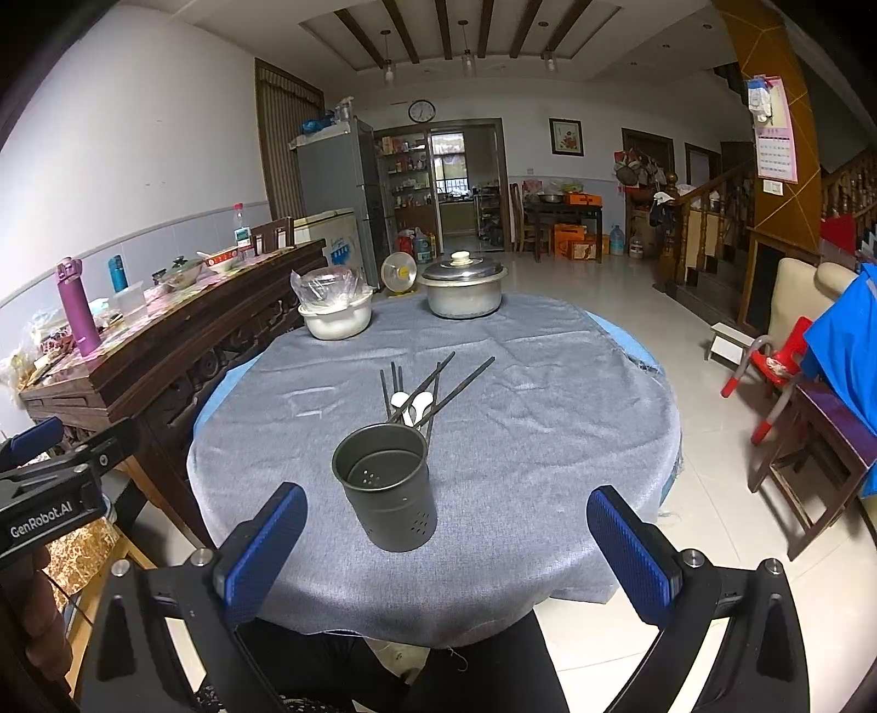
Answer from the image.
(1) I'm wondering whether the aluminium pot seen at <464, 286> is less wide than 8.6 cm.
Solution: No.
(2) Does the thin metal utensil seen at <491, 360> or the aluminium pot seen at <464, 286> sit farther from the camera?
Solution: aluminium pot
